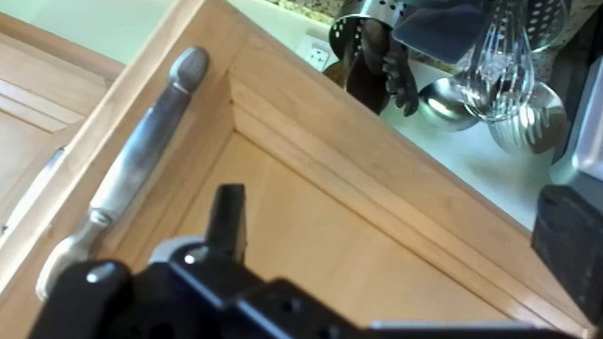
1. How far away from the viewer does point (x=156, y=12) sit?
85.1 cm.
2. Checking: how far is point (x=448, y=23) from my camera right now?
58.6 cm.
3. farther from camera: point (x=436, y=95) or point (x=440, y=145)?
Point (x=440, y=145).
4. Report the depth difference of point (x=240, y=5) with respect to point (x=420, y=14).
29.2 cm.
